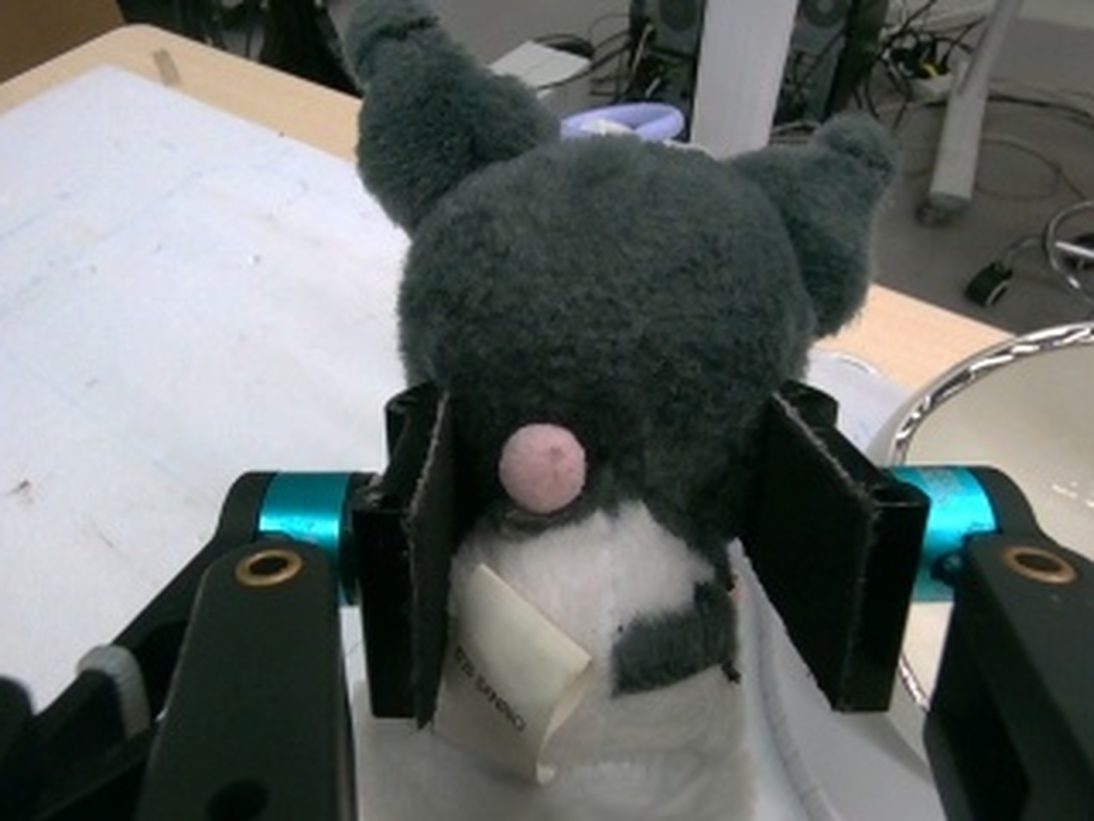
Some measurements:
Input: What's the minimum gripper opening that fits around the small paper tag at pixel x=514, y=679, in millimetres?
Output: 16 mm.
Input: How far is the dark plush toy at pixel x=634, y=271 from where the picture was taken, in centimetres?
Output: 8.5 cm.
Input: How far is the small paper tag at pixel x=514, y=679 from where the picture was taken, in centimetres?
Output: 8.0 cm.
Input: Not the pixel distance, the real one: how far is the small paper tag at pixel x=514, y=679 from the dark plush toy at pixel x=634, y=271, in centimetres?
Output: 4.7 cm.
